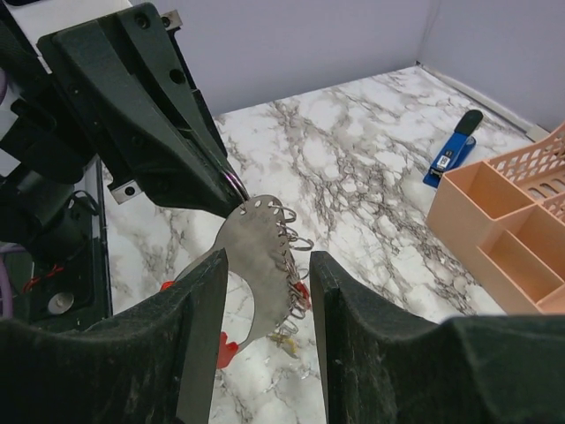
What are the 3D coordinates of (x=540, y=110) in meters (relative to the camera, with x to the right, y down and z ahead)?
(0.453, -0.181, 0.607)

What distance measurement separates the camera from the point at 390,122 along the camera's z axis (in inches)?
25.53

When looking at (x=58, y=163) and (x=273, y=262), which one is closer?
(x=273, y=262)

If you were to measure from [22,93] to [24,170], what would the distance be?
14.1 centimetres

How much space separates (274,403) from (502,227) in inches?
12.08

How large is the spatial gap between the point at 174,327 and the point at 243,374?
31.5 cm

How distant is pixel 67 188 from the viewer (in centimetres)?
40.5

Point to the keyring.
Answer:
(256,247)

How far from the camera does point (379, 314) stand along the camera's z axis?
0.081 metres

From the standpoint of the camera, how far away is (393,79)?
759mm

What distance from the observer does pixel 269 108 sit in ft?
2.291

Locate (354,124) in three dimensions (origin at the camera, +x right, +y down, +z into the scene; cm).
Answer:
(13.1, -16.7, 64.9)

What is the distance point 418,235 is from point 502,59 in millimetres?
431

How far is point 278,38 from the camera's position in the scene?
0.679 meters

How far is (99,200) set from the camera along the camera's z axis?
1.769 ft

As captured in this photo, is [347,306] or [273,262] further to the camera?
[273,262]

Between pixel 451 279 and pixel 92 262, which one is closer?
pixel 451 279

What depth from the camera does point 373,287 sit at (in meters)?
0.417
